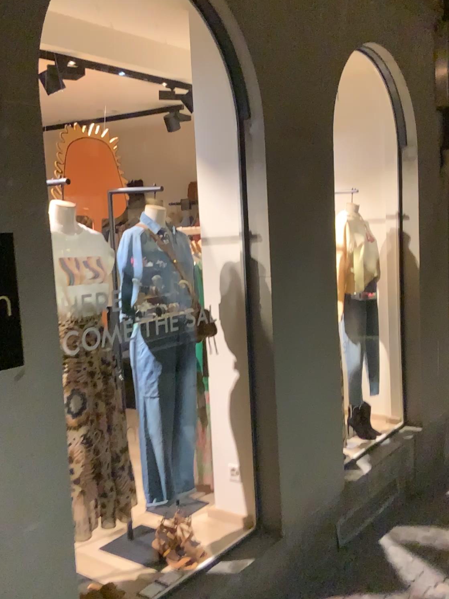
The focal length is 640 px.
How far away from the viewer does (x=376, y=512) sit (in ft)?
13.4

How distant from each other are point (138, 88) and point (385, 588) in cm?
309

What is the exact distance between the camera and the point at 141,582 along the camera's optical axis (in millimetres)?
2758

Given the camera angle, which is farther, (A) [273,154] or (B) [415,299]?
(B) [415,299]

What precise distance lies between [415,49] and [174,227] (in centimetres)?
257

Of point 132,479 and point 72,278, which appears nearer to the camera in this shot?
point 72,278

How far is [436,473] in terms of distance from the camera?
4837 millimetres

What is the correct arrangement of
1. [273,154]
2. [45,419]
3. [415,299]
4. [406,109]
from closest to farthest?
[45,419] → [273,154] → [406,109] → [415,299]

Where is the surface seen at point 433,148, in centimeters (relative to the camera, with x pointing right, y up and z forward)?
(156, 113, 475)

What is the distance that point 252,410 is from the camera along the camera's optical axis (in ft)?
10.6

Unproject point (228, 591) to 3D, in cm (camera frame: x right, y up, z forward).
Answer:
(2, -130, 287)

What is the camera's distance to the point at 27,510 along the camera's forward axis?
199cm

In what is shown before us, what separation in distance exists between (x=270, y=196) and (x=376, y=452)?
6.29 feet

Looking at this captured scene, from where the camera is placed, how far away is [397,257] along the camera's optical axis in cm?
472

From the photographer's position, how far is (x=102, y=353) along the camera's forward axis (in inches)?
98.8

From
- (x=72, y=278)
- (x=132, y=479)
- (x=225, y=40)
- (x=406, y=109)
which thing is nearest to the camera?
(x=72, y=278)

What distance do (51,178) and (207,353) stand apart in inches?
49.2

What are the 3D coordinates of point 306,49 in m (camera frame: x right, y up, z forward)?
(0.42, 1.26, 3.22)

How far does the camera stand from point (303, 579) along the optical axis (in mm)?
3292

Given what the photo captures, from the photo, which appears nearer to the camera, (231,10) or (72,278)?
(72,278)

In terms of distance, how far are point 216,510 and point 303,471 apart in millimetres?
543

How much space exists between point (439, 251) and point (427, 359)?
82 cm

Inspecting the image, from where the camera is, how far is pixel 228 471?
3.37 m
